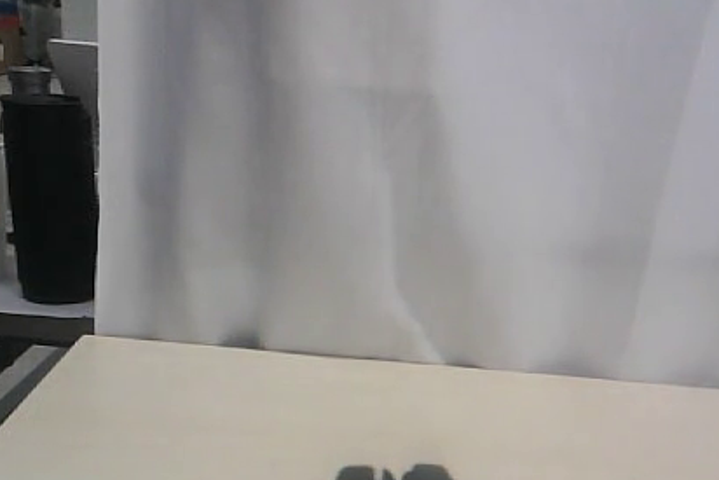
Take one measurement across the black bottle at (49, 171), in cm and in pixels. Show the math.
True span: about 22.1 cm
Endpoints: (42, 67), (58, 304)
Span in the image = sqrt((58 - 42)^2 + (304 - 67)^2) = 238 px
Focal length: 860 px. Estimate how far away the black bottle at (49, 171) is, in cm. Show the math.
Depth = focal length * true span / span in the image = 860 * 22.1 / 238 = 79.9 cm
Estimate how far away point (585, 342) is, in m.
0.707
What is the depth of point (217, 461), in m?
0.547
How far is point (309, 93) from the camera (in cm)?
62.0
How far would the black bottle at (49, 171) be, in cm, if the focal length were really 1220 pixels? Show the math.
Depth = focal length * true span / span in the image = 1220 * 22.1 / 238 = 113.3 cm
